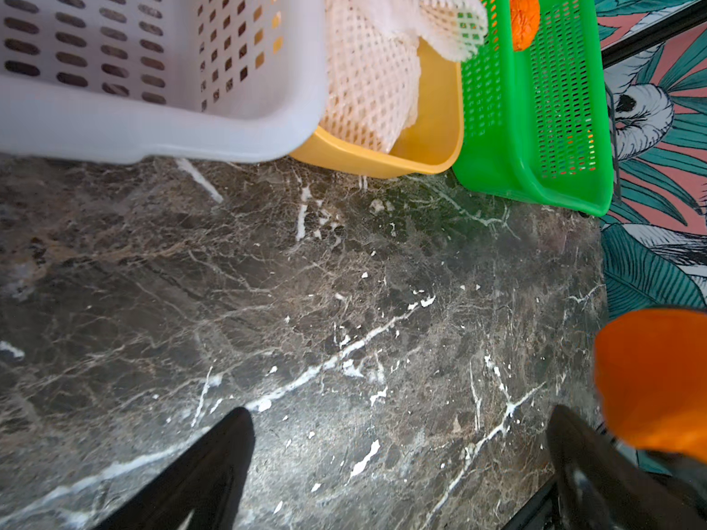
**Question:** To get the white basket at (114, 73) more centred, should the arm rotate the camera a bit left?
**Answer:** Yes

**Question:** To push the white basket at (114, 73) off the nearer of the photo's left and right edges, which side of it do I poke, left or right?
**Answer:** Right

